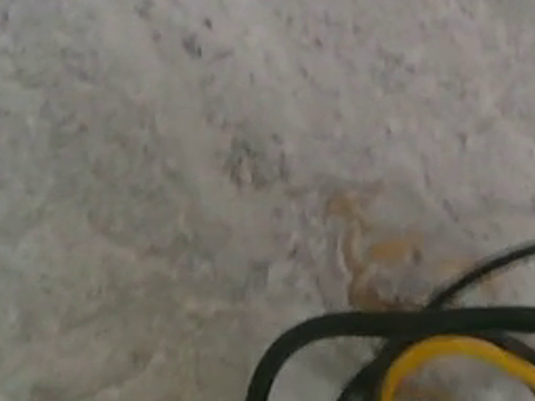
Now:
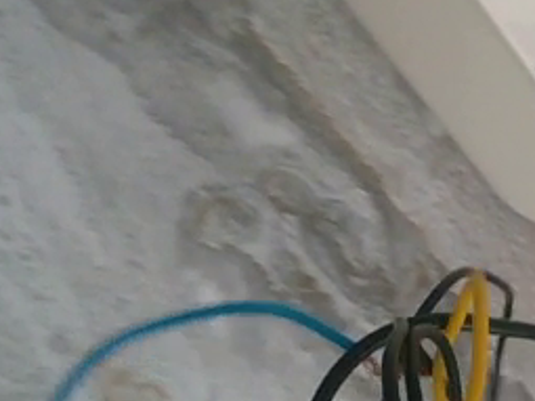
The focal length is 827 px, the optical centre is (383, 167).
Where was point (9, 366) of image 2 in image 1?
[136, 214]
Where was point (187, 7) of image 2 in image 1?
out of view
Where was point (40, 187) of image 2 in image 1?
out of view
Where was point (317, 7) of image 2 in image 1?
out of view
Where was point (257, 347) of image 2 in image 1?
out of view
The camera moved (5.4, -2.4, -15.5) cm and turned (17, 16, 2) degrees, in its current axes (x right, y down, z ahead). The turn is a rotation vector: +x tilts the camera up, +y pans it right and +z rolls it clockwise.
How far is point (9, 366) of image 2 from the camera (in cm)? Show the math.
Same point in image 1: (136, 214)
Lens distortion: small
Without the rotation = (136, 214) rotated by (-17, -16, -2) degrees = (-171, 516)
Shift in x = -171 - 9 = -180 px
Pixels from centre = -171 - 383 = -554 px
Depth = (focal length * move right - pixels from centre * move ahead) / shift = (827 * 5.4 - (-554) * (-15.5)) / (-180) = (4465.8 - 8587) / (-180) = -4121.2 / (-180) = 22.9 cm
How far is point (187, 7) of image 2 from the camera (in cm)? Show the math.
Same point in image 1: out of view, so can't triangulate
Estimated depth ≈ 27.2 cm
